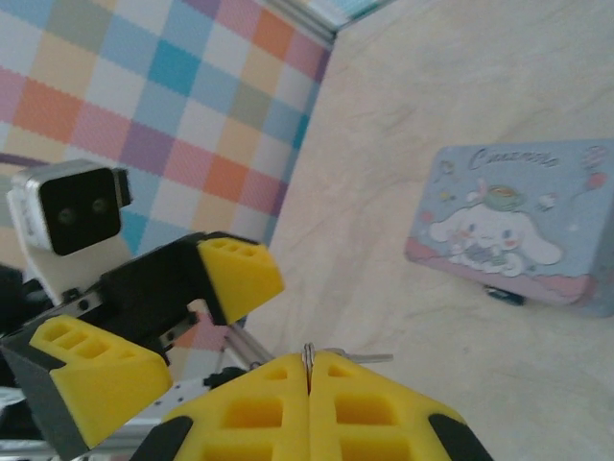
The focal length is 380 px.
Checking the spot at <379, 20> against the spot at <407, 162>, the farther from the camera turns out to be the spot at <379, 20>.
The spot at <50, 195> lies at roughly 0.180 metres from the camera.
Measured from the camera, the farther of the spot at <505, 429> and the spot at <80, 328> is the spot at <505, 429>.
